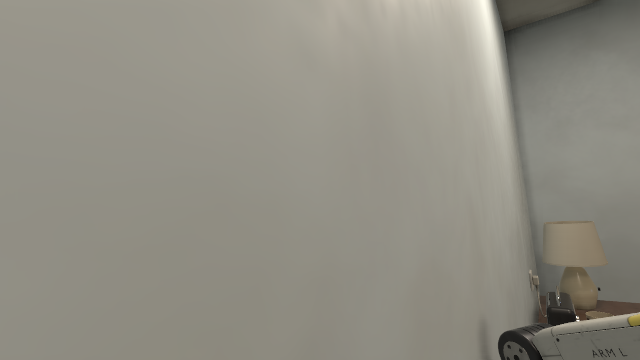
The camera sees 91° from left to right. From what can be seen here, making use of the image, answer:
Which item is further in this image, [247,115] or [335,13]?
[335,13]

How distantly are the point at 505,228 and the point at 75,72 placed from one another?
105.3 cm

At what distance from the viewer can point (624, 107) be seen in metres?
1.880

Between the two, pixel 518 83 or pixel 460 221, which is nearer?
pixel 460 221

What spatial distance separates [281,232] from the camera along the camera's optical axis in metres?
0.155

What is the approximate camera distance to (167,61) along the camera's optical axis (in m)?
0.116

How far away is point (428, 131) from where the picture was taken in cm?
38.7

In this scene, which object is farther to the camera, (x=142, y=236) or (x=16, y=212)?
(x=142, y=236)

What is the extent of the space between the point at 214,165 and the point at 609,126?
2561 mm

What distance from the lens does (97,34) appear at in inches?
3.87

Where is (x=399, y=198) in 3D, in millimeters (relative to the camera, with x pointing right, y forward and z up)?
(72, 285, -17)

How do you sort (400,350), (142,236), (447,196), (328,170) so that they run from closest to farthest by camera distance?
1. (142,236)
2. (328,170)
3. (400,350)
4. (447,196)

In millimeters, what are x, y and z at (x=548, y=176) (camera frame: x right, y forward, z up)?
(1508, 2072, 23)

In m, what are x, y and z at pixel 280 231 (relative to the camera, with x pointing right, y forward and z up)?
(-0.019, 0.154, -0.025)

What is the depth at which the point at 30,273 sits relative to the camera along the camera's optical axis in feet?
0.260

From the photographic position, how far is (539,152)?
6.906 ft

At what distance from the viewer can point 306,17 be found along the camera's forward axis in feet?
0.642

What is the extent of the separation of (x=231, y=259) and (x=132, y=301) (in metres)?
0.039

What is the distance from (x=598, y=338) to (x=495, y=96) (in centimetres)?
99.5

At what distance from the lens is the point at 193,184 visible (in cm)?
11.9

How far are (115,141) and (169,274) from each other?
0.155ft

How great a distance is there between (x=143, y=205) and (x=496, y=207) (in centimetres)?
88.5

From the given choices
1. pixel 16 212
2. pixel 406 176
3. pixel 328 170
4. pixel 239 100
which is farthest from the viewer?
pixel 406 176
